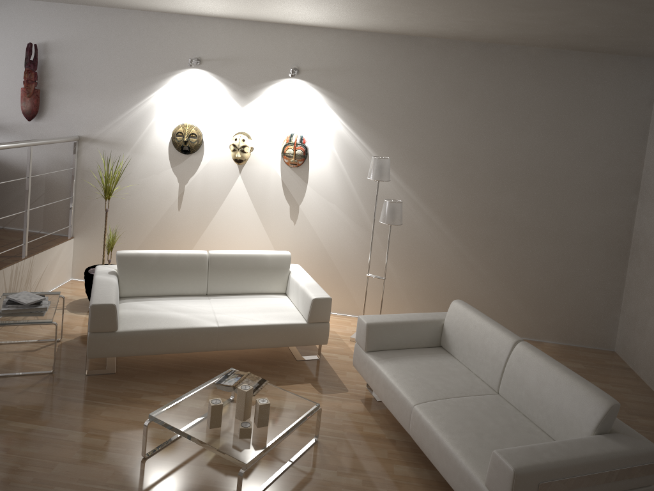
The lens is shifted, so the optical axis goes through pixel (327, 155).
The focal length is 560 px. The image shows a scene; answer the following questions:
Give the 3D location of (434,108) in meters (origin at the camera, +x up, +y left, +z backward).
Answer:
(0.45, -1.03, -5.35)

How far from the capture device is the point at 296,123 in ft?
17.9

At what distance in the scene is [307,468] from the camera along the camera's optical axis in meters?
3.22

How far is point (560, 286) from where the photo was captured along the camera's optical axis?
5.39 m

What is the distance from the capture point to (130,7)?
540cm

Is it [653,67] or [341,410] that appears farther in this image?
[653,67]

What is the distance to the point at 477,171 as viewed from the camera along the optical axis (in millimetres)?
5362

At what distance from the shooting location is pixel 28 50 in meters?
5.52

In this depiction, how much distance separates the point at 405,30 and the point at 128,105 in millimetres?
2827

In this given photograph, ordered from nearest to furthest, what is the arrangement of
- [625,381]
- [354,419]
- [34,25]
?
[354,419] < [625,381] < [34,25]

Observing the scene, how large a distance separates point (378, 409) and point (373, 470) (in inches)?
26.3

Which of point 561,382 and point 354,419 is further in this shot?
point 354,419

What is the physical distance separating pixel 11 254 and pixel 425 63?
13.7ft

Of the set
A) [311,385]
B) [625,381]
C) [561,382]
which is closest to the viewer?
[561,382]

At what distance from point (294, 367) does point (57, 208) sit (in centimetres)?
308

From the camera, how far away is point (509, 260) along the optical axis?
5.41 meters

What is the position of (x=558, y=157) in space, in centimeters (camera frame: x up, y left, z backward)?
(-2, -219, -529)

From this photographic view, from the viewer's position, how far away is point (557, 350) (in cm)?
527

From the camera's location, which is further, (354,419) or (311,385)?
(311,385)

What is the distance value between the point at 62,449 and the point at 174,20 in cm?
378

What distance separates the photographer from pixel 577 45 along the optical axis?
485 cm

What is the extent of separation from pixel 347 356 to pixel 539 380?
1.85 metres

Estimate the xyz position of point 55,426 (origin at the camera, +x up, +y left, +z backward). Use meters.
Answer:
(-1.62, 1.63, -3.36)
